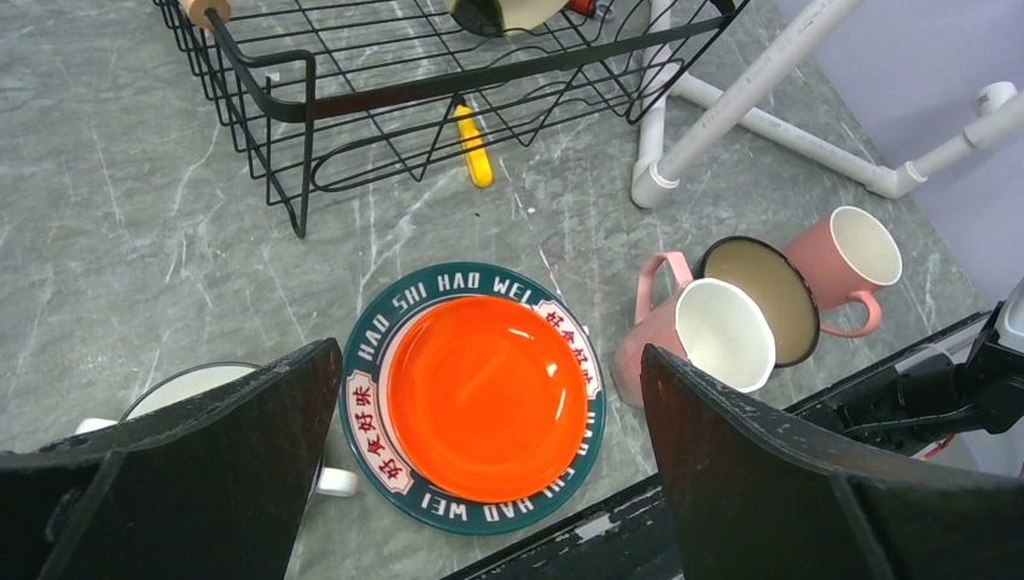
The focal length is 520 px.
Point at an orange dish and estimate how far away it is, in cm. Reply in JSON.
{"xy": [484, 380], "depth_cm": 39.8}
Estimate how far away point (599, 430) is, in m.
0.397
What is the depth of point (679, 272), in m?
0.386
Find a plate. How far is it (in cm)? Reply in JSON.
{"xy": [442, 283], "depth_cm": 41.0}
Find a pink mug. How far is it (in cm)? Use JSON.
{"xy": [844, 253], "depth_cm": 49.6}
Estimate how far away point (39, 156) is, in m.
0.367
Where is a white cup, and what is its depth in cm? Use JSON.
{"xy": [336, 482], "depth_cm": 30.3}
